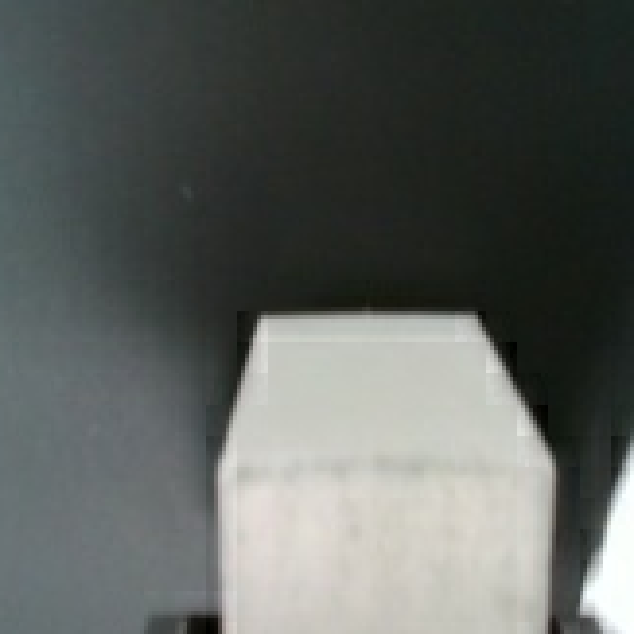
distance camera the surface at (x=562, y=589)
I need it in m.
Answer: Estimated at 0.097 m.
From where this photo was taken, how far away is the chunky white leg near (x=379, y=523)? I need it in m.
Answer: The depth is 0.056 m.
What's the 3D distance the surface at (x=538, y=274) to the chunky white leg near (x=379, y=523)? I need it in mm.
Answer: Looks like 44 mm.
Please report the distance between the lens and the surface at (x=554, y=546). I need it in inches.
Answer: 3.8 in, roughly.
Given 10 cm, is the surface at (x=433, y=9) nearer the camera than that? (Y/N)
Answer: Y.
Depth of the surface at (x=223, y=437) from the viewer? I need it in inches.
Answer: The depth is 3.8 in.
